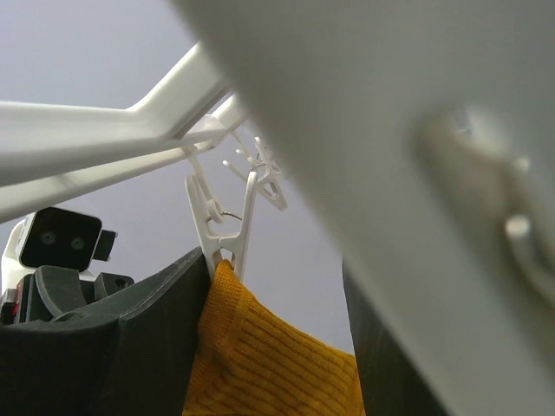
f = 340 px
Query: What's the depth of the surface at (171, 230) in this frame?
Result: 57.4 cm
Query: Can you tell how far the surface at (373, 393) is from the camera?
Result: 10.1 cm
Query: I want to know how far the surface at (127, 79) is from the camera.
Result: 49.4 cm
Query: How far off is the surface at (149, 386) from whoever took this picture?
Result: 8.2 cm
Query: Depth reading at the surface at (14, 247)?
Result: 21.9 cm
